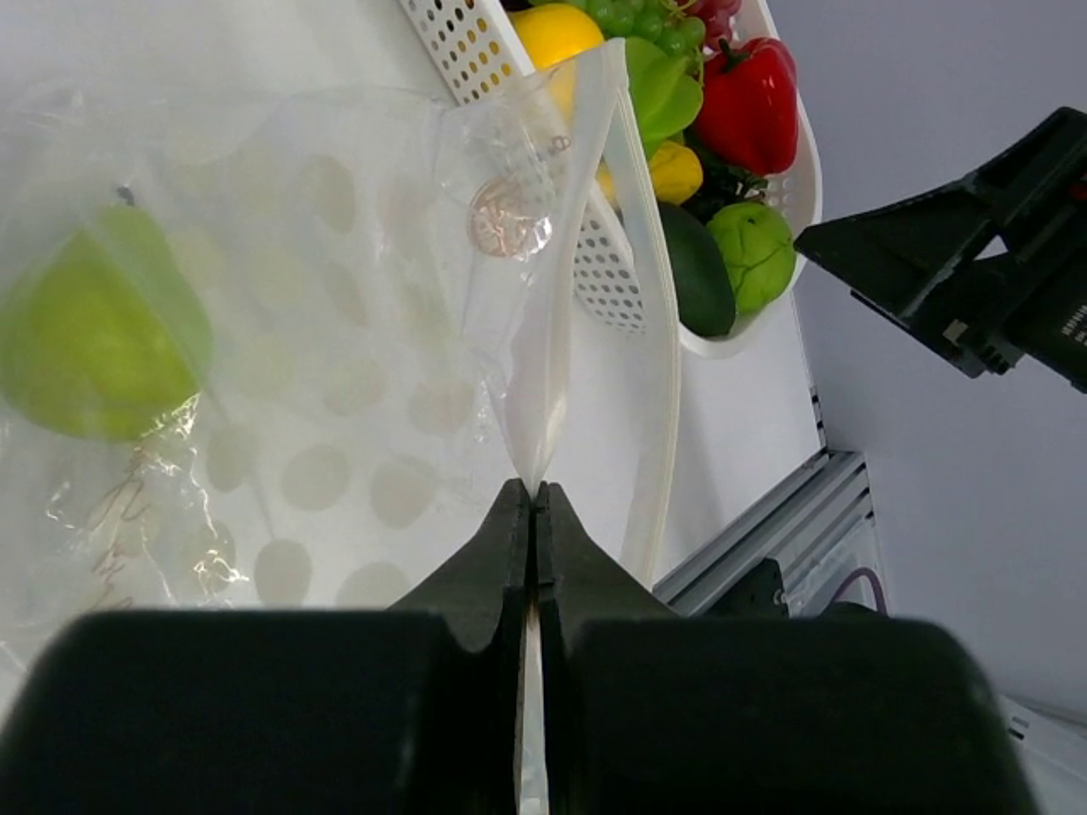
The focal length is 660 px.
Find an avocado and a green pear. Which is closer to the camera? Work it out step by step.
Avocado: pixel (704, 289), depth ~ 39.5 cm
Green pear: pixel (104, 323), depth ~ 25.5 cm
Depths: 25.5 < 39.5
Closer to the camera: green pear
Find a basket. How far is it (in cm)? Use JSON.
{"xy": [469, 38], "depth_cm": 34.1}
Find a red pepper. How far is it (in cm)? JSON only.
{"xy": [749, 119], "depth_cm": 44.2}
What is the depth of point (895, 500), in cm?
73.4
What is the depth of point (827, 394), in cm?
73.7
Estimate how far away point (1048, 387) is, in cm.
58.4
